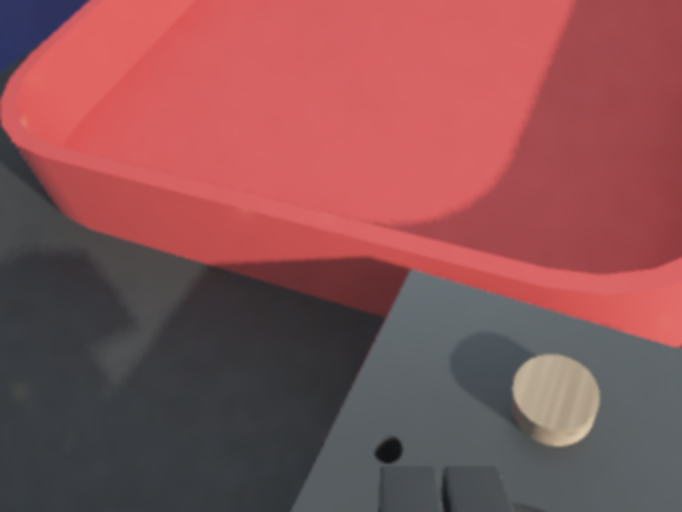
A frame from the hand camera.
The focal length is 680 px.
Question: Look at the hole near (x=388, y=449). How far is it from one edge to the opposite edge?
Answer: approximately 0.6 cm

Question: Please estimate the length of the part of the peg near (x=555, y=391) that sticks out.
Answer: approximately 0.7 cm

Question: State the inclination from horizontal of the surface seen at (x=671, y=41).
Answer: approximately 0 deg

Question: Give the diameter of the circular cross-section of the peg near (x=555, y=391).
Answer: approximately 1.6 cm

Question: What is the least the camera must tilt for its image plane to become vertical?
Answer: approximately 51 deg

